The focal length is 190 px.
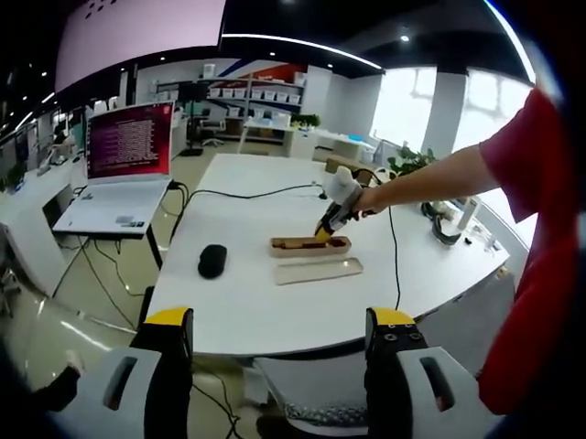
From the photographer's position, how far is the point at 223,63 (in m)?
4.36

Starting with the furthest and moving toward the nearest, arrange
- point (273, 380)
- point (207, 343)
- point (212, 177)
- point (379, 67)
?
point (379, 67) → point (212, 177) → point (207, 343) → point (273, 380)

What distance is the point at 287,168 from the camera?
1.10m

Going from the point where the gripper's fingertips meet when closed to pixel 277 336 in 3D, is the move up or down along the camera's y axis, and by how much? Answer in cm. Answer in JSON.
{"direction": "down", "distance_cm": 16.1}

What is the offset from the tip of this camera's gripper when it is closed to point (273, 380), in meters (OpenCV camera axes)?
(-0.019, 0.207, 0.112)

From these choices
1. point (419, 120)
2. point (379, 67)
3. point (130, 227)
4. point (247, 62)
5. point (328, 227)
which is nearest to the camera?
point (130, 227)

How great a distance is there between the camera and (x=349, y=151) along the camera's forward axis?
12.355 feet

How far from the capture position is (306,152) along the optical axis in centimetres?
321.4

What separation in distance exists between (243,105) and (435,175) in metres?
5.95

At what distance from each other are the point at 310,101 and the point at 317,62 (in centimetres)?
145.5

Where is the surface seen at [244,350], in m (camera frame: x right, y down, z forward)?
(-0.075, 0.225, 0.277)

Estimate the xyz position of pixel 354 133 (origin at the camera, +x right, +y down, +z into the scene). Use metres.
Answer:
(2.023, -2.609, 5.110)

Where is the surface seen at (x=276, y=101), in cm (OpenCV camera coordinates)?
(-29.7, -359.9, 498.9)

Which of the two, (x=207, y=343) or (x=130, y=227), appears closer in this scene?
(x=207, y=343)

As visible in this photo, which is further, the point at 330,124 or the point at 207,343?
the point at 330,124

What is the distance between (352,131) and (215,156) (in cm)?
536.5

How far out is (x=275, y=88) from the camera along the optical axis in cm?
489.7

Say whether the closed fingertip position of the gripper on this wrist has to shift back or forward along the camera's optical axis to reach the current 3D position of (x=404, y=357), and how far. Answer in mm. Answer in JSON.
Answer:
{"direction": "back", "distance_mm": 72}

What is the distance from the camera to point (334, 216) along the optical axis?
18.52 inches

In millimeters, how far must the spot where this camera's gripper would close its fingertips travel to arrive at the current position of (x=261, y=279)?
314

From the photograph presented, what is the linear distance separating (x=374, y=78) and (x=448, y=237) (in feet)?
18.00

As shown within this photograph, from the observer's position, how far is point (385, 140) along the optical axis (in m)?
3.59

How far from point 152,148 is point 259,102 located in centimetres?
562.7

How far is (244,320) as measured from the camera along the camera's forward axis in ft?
1.08

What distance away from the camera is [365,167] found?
1.13 meters

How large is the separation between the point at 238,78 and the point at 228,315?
6.42m
